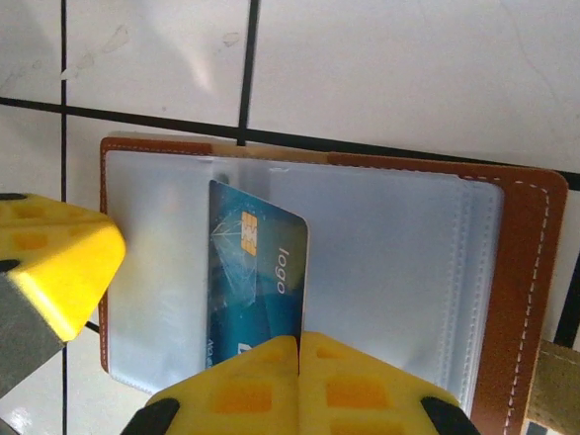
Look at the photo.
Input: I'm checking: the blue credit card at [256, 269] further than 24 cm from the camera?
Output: Nope
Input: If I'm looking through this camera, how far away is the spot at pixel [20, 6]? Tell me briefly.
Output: Looks like 17.9 cm.
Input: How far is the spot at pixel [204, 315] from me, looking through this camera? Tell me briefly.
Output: Maybe 13.5 cm.
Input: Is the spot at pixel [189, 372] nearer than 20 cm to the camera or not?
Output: Yep
